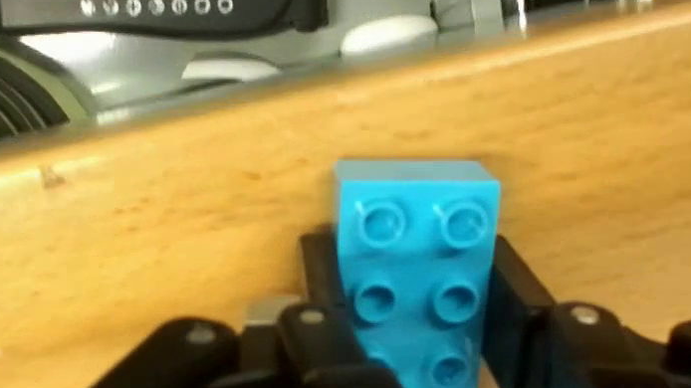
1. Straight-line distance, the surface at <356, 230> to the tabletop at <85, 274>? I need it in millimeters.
77 mm
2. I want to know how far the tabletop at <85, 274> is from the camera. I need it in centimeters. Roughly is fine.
18 cm
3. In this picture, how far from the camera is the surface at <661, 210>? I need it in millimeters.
199 mm
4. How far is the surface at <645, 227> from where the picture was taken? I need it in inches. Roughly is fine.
8 in
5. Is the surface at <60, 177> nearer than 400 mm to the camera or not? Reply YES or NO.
YES
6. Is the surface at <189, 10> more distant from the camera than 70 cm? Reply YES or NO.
NO
